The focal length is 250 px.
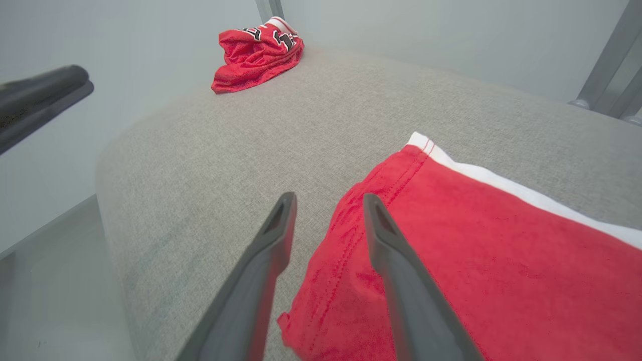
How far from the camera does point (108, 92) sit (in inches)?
27.33

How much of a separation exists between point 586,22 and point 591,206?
45.3 cm

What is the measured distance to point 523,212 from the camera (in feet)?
0.45

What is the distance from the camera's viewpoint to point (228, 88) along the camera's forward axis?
1.373ft

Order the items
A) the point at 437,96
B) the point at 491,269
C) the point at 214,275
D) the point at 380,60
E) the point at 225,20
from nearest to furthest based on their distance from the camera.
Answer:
the point at 491,269 < the point at 214,275 < the point at 437,96 < the point at 380,60 < the point at 225,20

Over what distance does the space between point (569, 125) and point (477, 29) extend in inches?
16.22

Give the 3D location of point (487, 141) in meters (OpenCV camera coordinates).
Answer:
(0.158, -0.036, 0.232)

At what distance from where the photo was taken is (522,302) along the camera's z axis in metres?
0.12

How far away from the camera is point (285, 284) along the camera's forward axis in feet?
0.59

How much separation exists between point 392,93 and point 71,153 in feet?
2.99

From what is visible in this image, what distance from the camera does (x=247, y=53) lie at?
0.44m

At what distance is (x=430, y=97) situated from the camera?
303 millimetres

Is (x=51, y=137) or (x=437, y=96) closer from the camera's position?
(x=437, y=96)

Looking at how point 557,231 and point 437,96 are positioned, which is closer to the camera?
point 557,231

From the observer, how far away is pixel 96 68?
25.74 inches

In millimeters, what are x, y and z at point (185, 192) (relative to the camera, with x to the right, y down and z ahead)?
(-152, 15, 275)

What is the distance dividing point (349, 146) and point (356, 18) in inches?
25.90

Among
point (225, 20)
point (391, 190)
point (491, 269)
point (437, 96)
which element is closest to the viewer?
point (491, 269)

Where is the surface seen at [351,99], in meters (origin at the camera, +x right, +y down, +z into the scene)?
(0.041, -0.105, 0.325)

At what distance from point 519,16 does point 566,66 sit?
0.433 feet

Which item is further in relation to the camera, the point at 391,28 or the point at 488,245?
the point at 391,28

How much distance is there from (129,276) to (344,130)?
0.873 feet

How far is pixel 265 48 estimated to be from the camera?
41.7 centimetres
